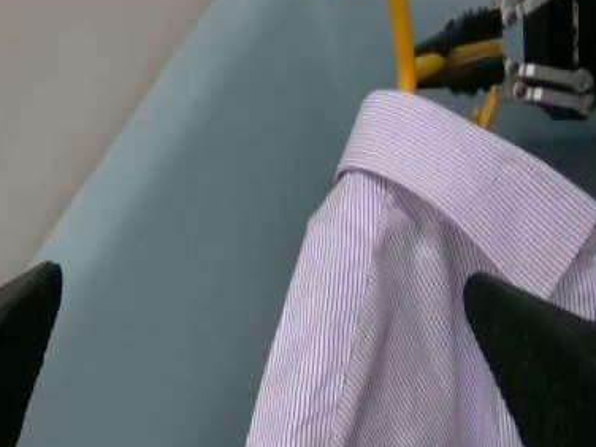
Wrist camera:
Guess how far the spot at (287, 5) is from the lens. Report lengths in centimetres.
86.5 cm.
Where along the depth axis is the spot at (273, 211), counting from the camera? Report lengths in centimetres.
83.9 cm.
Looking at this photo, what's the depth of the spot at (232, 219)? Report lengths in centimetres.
77.0 cm.
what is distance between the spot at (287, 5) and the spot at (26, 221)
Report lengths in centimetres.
48.0 cm.
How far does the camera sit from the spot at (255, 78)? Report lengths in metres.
0.807 m.
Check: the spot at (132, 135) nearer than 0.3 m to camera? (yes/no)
No.
